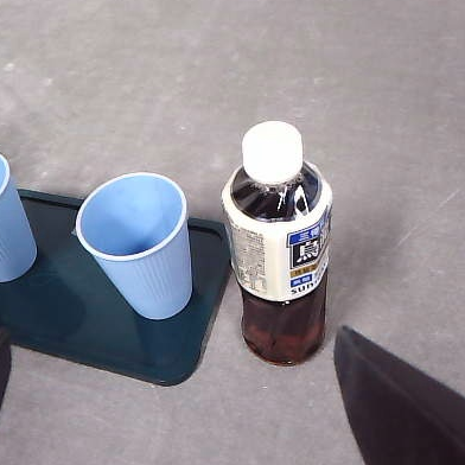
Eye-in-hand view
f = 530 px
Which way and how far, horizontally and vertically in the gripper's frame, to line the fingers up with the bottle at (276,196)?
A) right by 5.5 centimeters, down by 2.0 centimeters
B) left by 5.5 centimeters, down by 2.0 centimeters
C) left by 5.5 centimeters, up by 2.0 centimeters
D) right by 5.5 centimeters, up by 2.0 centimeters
A) right by 5.5 centimeters, down by 2.0 centimeters
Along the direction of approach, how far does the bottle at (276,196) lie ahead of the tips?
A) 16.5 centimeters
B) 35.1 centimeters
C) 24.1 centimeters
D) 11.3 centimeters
A) 16.5 centimeters
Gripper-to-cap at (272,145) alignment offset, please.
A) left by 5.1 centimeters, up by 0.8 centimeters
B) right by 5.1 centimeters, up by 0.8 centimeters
B) right by 5.1 centimeters, up by 0.8 centimeters
